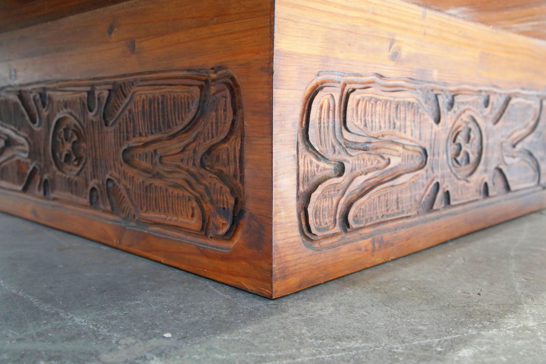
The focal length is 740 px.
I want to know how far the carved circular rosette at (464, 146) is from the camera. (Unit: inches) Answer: It's 34.4 inches away.
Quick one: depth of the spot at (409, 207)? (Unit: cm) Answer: 80.5 centimeters or so.
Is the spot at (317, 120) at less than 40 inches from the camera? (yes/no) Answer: Yes
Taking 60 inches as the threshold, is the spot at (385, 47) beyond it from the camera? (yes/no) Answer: No
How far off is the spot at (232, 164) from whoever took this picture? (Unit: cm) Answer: 70.0 centimeters or so.
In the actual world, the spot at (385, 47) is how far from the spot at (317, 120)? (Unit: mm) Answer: roughly 120 millimeters
